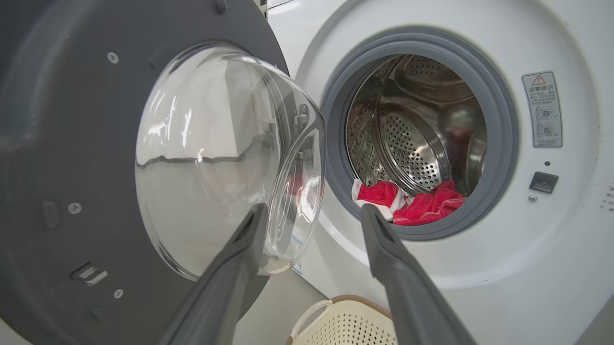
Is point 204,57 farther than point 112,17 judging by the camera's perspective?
Yes

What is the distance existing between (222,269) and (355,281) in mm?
522

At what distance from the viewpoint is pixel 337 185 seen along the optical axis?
0.520 metres

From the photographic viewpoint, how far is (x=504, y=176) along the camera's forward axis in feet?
0.934

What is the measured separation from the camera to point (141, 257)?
0.198m

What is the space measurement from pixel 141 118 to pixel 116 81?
2.9 centimetres

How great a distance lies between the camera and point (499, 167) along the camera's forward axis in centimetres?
28.5

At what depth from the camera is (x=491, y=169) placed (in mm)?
292

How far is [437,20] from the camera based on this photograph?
286 millimetres

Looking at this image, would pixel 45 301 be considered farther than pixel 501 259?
No

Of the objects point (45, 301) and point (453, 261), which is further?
point (453, 261)

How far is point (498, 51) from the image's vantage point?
25.3 cm

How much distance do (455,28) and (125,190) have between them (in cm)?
38.7

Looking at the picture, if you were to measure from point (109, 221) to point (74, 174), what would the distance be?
1.62 inches

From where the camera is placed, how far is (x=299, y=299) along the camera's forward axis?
27.39 inches

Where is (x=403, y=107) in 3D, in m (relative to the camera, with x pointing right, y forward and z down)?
(0.300, 0.712, -0.254)

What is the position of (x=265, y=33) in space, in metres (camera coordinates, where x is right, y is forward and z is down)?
(-0.058, 0.344, -0.231)

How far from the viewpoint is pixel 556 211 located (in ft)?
0.835

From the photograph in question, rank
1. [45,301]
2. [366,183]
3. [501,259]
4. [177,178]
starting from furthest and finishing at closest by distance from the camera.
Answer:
[366,183] → [501,259] → [177,178] → [45,301]

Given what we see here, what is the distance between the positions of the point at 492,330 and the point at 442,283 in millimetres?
90

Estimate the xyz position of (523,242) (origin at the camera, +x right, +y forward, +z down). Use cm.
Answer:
(27.9, 29.0, 6.7)

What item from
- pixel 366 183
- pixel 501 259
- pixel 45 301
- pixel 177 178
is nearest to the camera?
pixel 45 301
